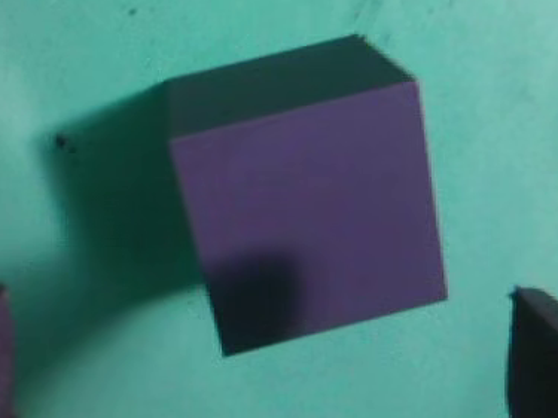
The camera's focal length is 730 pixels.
What distance separates the purple cube block near (307, 214) from the camera, in inches?
6.8 inches.

What distance separates the point at (284, 194) from the camera, in inches?
6.7 inches.

What distance separates the point at (469, 372) from the camera, in inches?
10.5 inches.

What distance separates the point at (143, 390) from the camera, in inches?
9.7 inches.

What distance separates the point at (119, 106) from the camera, in inches?
8.3 inches.

What distance separates the point at (55, 319) from the camera, in inches?
9.1 inches.

Which object lies further away from the lens, the point at (403, 368) or the point at (259, 185)?
The point at (403, 368).

Distance of the point at (403, 368) relative to the purple cube block near (307, 214), in inches?
4.3 inches.

